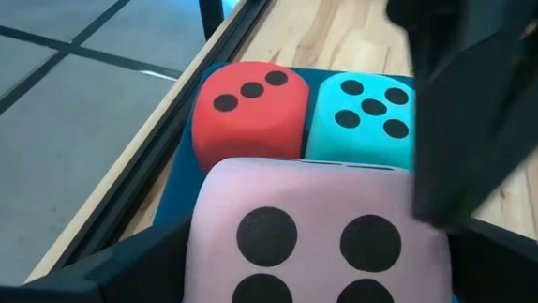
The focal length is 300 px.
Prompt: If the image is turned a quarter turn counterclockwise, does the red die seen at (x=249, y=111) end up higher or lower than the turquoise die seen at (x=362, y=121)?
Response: lower

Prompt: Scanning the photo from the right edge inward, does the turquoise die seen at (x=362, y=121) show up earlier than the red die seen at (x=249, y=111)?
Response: yes

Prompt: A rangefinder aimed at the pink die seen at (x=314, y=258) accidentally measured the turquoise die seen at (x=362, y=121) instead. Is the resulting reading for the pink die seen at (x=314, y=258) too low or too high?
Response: too high

